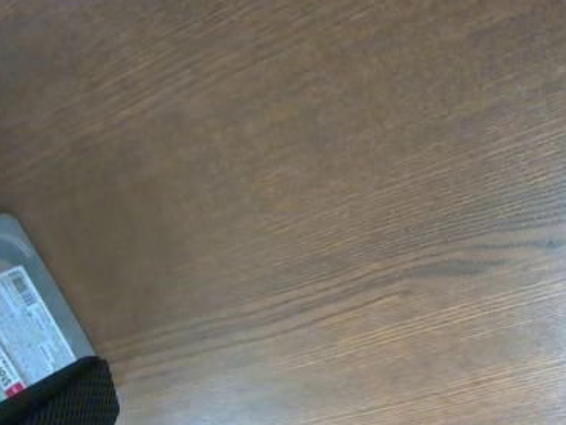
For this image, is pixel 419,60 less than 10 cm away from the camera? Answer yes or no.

no

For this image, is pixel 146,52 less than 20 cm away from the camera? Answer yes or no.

no

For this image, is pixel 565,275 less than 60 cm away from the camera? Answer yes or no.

yes

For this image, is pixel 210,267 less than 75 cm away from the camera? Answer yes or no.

yes

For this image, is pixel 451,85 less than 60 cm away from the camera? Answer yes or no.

yes

